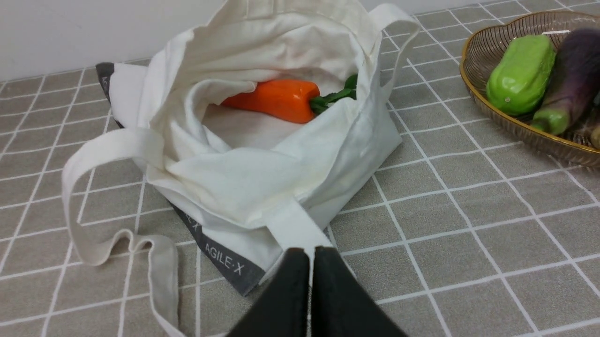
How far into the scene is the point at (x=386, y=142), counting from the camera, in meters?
0.34 meters

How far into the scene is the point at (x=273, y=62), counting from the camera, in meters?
0.40 meters

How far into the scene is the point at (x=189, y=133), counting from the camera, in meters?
0.30 meters

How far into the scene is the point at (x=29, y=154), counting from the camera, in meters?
0.42 meters

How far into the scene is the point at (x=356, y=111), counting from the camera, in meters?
0.29 meters

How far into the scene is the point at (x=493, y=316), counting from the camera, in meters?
0.25 meters

